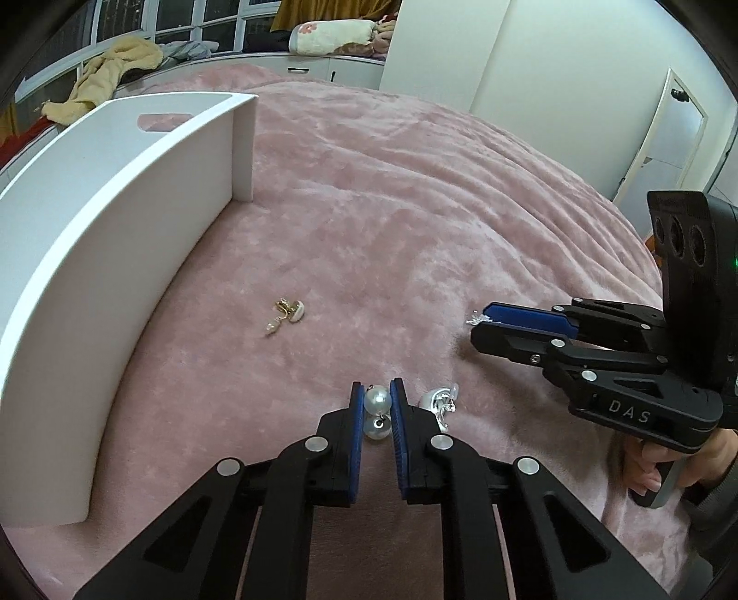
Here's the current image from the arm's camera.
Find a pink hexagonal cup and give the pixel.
Not in this picture
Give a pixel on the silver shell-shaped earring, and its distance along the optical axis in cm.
(439, 403), 14.4 cm
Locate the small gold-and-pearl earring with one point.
(289, 312)
